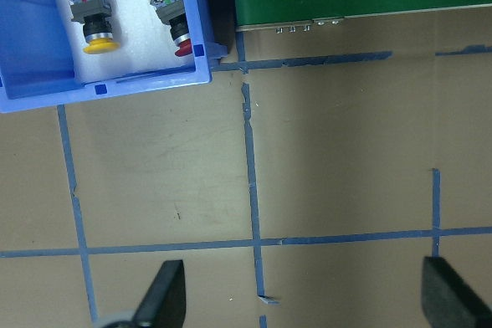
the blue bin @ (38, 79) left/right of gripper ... Left.
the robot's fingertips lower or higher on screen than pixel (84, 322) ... Higher.
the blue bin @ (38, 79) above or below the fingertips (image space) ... Above.
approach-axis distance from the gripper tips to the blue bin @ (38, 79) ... 0.25 m.
